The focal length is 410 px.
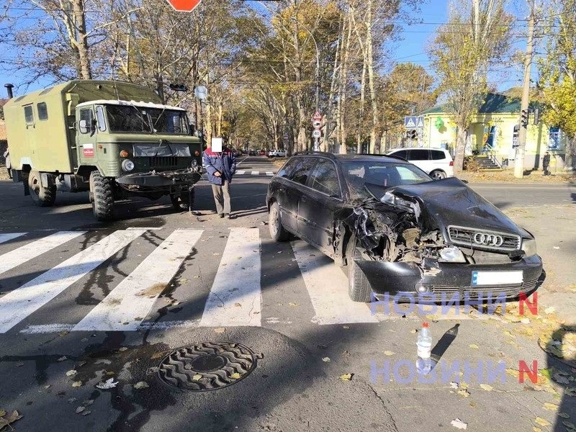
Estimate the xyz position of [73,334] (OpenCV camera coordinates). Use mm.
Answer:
(-2055, 1136, 3914)

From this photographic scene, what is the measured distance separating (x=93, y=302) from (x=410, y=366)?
11.6ft

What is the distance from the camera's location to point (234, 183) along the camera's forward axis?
19.0 meters

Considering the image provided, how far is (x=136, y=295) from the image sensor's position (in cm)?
494

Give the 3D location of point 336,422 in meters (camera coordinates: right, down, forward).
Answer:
(0.32, 1.37, 2.71)

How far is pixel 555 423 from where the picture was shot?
271 centimetres

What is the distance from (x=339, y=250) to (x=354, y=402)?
2.26 m

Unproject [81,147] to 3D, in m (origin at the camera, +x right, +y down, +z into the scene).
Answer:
(-4.98, -1.64, 9.86)

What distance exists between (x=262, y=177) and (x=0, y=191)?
12424 mm

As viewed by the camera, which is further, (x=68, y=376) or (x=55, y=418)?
(x=68, y=376)

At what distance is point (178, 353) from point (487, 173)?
88.5 feet

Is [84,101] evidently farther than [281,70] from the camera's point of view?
No

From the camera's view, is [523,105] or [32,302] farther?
[523,105]

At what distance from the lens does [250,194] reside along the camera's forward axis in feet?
49.0

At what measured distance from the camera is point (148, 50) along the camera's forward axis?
25.4 m

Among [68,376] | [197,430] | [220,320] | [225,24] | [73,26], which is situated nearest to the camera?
[197,430]

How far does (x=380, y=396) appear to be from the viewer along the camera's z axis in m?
2.99

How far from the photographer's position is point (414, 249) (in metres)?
4.09

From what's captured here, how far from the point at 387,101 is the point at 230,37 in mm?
12290

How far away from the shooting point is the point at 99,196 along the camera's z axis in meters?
9.27

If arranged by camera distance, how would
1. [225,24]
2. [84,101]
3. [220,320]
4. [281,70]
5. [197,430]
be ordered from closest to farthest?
[197,430]
[220,320]
[84,101]
[225,24]
[281,70]

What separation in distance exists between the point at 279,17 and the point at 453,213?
28750 mm

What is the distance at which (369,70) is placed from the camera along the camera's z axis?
1095 inches
